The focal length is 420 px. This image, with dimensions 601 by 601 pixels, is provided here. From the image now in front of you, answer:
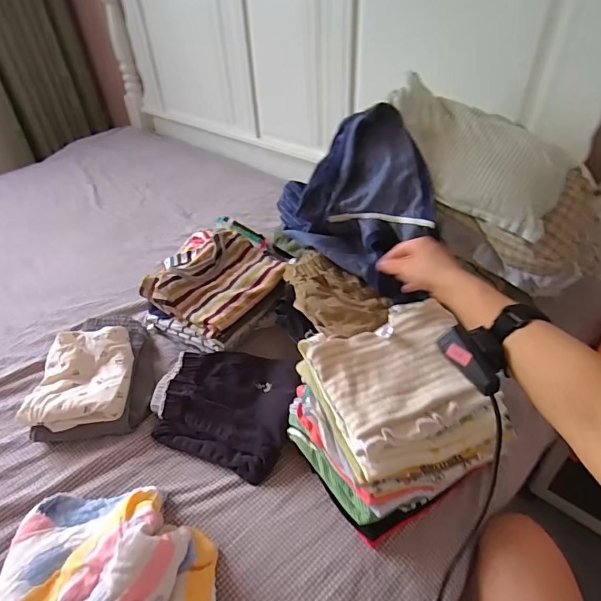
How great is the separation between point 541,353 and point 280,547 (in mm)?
395

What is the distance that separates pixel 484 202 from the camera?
2.196ft

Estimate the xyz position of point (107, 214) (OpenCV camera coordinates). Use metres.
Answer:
(-0.568, -0.252, 1.245)

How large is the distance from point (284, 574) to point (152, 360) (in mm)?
424

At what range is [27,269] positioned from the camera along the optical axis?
3.400 feet

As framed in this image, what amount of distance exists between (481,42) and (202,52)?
2.777ft

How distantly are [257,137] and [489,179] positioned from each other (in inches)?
34.53

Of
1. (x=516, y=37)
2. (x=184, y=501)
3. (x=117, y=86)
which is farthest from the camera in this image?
(x=117, y=86)

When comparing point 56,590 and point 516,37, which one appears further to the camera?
point 516,37

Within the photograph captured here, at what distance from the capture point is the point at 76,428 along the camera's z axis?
0.655 m

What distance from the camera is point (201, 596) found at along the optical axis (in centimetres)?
47.1

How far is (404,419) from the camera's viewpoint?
50.2 cm

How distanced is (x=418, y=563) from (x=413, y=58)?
93.9cm

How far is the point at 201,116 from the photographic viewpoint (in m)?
1.474

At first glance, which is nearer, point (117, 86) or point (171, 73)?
point (171, 73)

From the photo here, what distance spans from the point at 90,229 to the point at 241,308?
2.213 feet

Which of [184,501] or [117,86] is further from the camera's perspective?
[117,86]

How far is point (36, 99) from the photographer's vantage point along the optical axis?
67.77 inches

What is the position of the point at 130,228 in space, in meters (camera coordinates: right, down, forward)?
(-0.474, -0.201, 1.179)

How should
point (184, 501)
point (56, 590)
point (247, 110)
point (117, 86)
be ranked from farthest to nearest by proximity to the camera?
point (117, 86), point (247, 110), point (184, 501), point (56, 590)

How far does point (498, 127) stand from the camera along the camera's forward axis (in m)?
0.712

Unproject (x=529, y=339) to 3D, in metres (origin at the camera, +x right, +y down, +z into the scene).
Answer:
(0.207, 0.035, 0.382)

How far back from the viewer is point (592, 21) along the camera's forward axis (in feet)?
2.200
